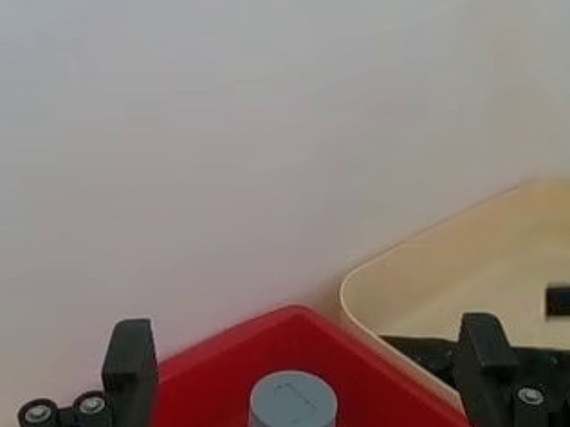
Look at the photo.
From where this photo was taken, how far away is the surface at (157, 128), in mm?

387 millimetres

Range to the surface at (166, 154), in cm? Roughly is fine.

40 centimetres

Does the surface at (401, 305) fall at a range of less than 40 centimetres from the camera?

No

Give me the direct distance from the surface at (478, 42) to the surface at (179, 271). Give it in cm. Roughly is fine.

32 centimetres

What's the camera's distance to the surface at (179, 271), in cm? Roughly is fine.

43 centimetres

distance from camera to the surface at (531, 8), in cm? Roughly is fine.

61 centimetres

